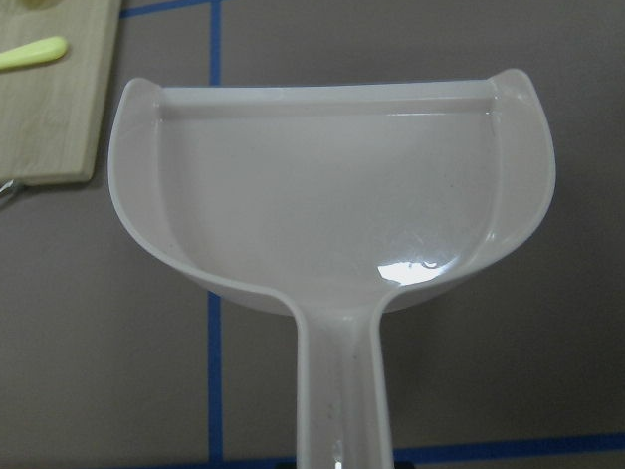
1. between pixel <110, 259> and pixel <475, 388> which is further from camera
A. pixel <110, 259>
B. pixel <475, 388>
A. pixel <110, 259>
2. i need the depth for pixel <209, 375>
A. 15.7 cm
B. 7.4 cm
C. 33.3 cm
C. 33.3 cm
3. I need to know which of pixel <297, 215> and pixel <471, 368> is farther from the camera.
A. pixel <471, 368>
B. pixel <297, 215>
A. pixel <471, 368>
